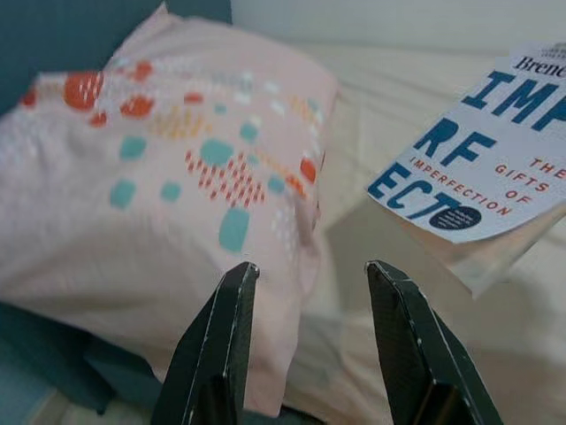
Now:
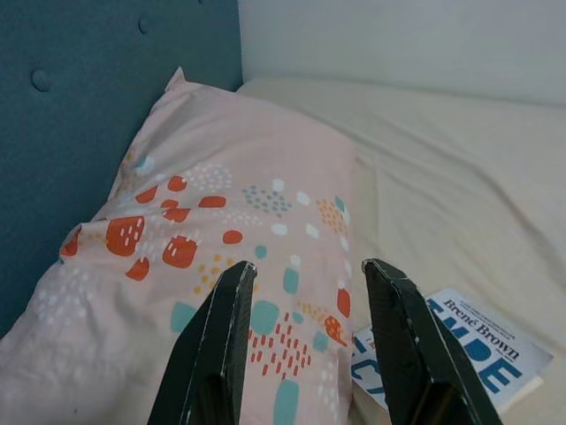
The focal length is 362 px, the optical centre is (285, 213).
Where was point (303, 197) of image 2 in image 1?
[272, 86]
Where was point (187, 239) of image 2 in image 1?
[146, 96]
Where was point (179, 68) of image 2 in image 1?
[163, 3]
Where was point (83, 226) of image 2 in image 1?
[41, 75]
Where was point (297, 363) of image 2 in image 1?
[249, 195]
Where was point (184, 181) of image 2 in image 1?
[152, 66]
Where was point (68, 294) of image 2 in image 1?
[20, 134]
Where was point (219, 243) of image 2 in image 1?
[179, 102]
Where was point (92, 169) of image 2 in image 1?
[66, 68]
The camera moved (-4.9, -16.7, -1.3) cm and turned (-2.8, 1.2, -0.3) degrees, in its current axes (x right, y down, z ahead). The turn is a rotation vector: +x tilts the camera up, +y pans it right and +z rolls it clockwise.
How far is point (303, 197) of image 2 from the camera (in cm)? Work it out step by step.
Match in image 1: (272, 86)
Lens distortion: small
Without the rotation = (272, 86) rotated by (2.8, -1.2, 0.3) degrees = (265, 66)
Disparity in y = 66 − 197 = -131 px
Pixels from centre = 66 − 213 = -147 px
Depth = (focal length × move down − pixels from centre × move ahead) / disparity = (362 × (-16.7) − (-147) × (-1.3)) / (-131) = (-6045.4 − 191.1) / (-131) = -6236.5 / (-131) = 47.6 cm
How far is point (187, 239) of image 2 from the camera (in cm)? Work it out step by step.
Match in image 1: (146, 96)
Lens distortion: small
Without the rotation = (146, 96) rotated by (2.8, -1.2, 0.3) degrees = (135, 74)
Disparity in y = 74 − 239 = -165 px
Pixels from centre = 74 − 213 = -139 px
Depth = (focal length × move down − pixels from centre × move ahead) / disparity = (362 × (-16.7) − (-139) × (-1.3)) / (-165) = (-6045.4 − 180.7) / (-165) = -6226.1 / (-165) = 37.7 cm
